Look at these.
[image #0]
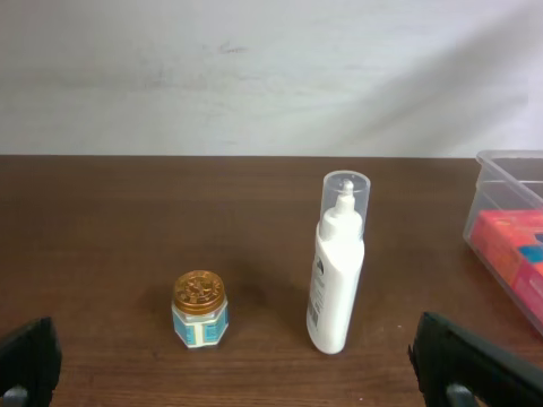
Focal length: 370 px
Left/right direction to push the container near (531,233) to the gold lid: left.
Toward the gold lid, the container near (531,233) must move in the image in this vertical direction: down.
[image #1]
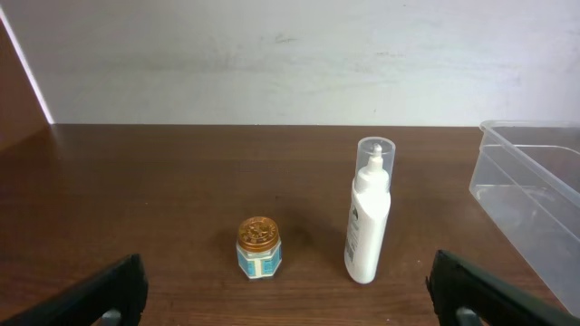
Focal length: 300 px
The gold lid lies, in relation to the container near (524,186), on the left side of it in the image.
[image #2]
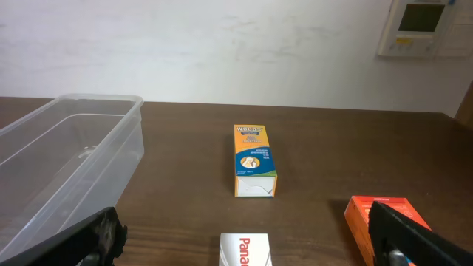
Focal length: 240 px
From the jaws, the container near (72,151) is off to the left as seen in the photo.
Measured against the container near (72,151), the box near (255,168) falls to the right in the image.
